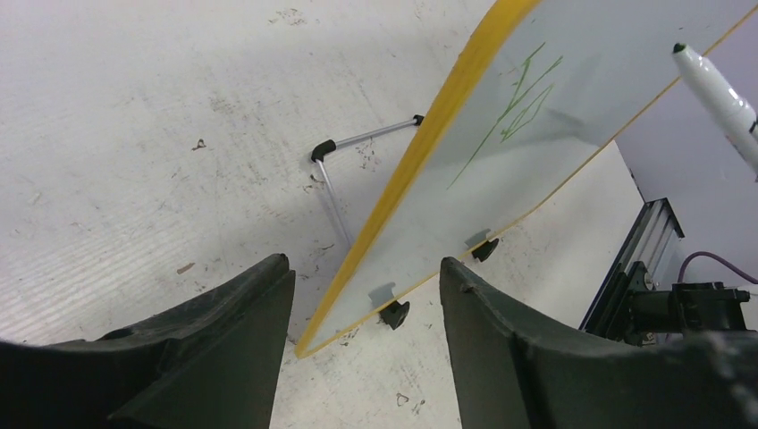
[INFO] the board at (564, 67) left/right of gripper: Right
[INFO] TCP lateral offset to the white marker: 4.9 in right
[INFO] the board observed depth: 5.9 in
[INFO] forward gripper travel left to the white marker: 1.2 in
